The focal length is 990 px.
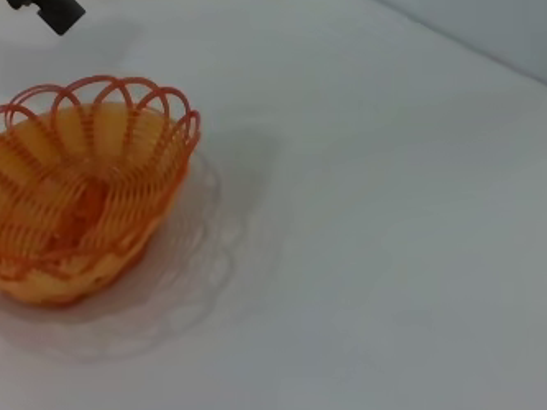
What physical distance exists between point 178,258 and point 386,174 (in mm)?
132

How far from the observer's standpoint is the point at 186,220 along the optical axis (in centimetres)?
51.2

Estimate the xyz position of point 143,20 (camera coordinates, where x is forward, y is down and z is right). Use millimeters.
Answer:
(754, -142, -99)

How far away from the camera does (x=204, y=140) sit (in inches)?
23.02

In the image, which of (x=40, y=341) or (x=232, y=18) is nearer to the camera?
(x=40, y=341)

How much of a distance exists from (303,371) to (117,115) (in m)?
0.203

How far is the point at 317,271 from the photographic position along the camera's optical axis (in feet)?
1.549

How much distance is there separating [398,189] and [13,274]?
0.686 feet

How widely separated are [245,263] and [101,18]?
349mm

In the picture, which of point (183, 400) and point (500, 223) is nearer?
point (183, 400)

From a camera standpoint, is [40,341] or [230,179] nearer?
[40,341]

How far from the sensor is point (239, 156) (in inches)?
22.29

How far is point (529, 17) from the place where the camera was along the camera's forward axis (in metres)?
0.643

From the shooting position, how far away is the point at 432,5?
72.3 centimetres

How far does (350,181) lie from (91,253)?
0.164m

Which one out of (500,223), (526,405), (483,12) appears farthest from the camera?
(483,12)

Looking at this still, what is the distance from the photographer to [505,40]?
66.7 centimetres

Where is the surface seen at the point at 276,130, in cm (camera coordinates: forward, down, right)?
(59.3, -4.5, 0.2)

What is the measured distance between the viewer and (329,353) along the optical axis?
0.422m

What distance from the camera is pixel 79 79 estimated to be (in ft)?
2.121

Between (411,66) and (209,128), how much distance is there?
155mm

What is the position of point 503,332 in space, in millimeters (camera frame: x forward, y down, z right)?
(433, 53, 97)

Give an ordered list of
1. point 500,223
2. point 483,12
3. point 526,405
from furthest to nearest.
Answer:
point 483,12
point 500,223
point 526,405
